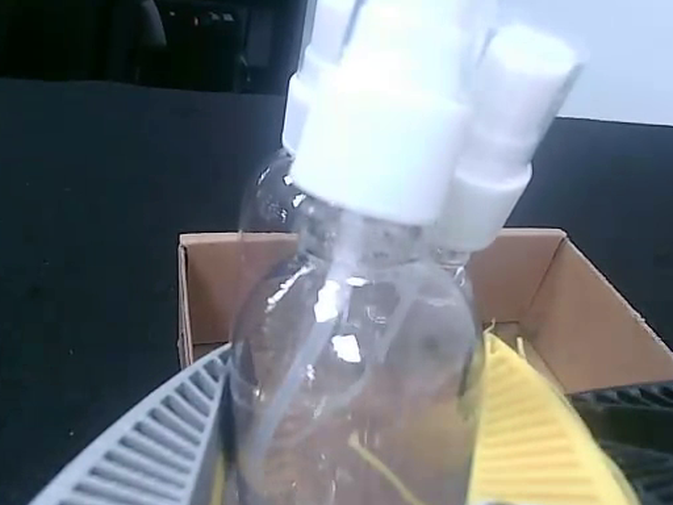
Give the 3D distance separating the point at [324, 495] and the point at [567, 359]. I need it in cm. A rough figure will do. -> 18cm
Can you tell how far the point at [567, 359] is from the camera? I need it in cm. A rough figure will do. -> 25cm
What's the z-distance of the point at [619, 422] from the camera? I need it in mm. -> 133mm
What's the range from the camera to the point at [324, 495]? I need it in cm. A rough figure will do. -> 10cm
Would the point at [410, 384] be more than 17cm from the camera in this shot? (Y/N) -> N
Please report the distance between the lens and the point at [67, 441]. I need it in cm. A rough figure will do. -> 20cm
